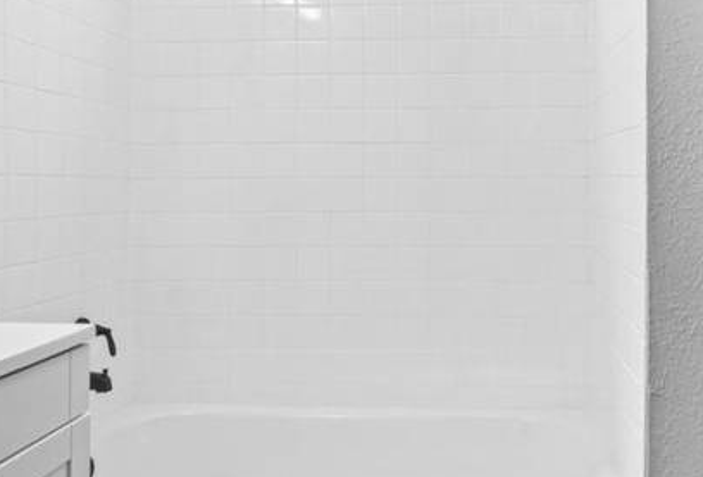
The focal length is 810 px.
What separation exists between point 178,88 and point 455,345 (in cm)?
123

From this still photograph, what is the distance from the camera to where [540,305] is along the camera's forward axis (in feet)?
8.40

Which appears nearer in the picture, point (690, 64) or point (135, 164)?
point (690, 64)

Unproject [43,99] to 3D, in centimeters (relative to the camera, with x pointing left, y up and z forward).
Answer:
(80, 37, 226)

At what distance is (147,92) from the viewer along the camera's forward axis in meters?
2.75

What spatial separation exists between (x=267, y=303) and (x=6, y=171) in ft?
2.99

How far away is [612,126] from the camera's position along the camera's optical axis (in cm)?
206

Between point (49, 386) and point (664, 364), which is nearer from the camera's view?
point (49, 386)

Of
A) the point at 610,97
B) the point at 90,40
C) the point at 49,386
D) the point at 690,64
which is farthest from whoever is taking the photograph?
the point at 90,40

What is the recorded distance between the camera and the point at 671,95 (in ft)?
5.29

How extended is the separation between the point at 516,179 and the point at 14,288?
145cm

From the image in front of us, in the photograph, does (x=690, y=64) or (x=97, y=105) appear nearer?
(x=690, y=64)

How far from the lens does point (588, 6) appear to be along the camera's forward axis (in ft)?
8.10

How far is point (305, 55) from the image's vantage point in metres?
2.64

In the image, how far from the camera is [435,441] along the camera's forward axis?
8.34 feet

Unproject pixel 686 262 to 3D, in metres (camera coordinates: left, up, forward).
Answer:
(-0.71, -0.05, 1.63)

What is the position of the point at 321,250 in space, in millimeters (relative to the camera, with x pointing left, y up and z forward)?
(90, -37, 2677)

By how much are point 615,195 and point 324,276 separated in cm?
104

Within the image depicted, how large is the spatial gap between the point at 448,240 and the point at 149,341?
3.41 ft

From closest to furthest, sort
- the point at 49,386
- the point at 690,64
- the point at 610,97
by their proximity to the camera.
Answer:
the point at 49,386, the point at 690,64, the point at 610,97

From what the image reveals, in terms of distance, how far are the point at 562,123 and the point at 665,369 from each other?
1.08 metres

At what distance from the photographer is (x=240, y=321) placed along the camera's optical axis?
2729 mm

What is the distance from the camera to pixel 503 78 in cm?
254
